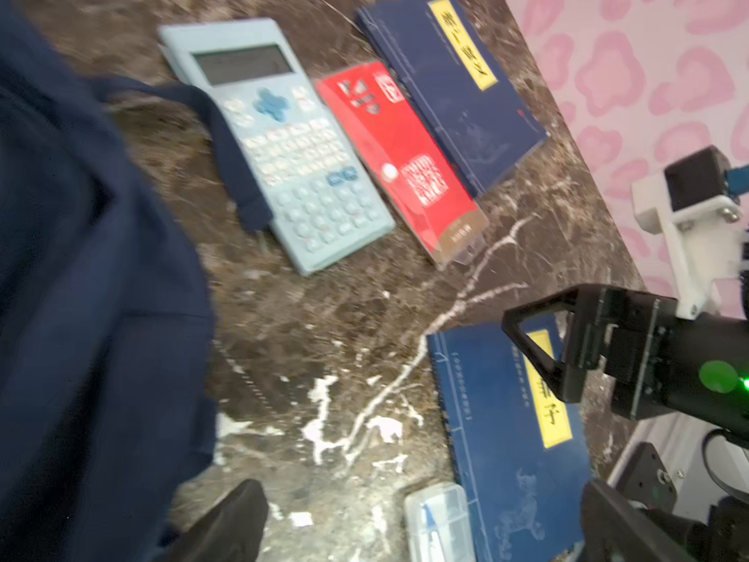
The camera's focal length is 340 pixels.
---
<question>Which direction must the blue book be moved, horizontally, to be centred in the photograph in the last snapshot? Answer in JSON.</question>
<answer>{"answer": "left"}</answer>
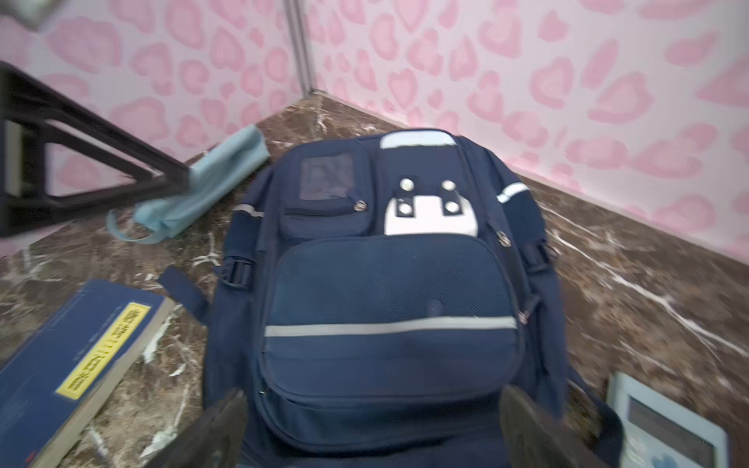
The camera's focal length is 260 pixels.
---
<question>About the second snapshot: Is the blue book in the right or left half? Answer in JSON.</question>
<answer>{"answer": "left"}</answer>
